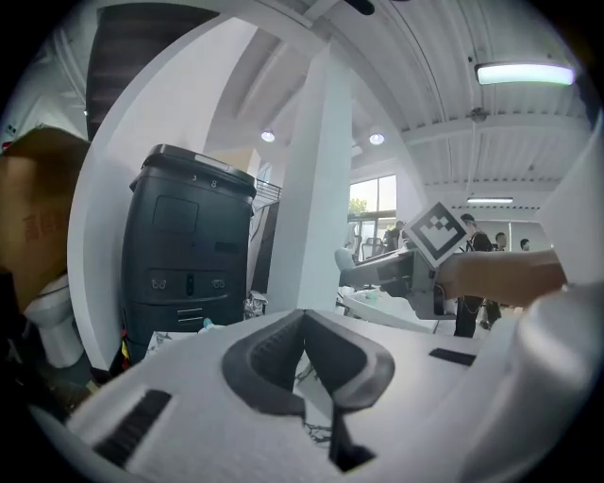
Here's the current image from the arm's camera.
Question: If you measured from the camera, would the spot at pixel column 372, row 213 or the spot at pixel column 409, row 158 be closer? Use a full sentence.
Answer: For the spot at pixel column 372, row 213 versus the spot at pixel column 409, row 158, closer to the camera is the spot at pixel column 409, row 158.

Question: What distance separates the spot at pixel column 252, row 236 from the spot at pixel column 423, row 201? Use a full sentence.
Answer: The actual distance between the spot at pixel column 252, row 236 and the spot at pixel column 423, row 201 is close to 4.15m.

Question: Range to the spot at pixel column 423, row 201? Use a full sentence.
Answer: The spot at pixel column 423, row 201 has a depth from the camera of 3.01m.

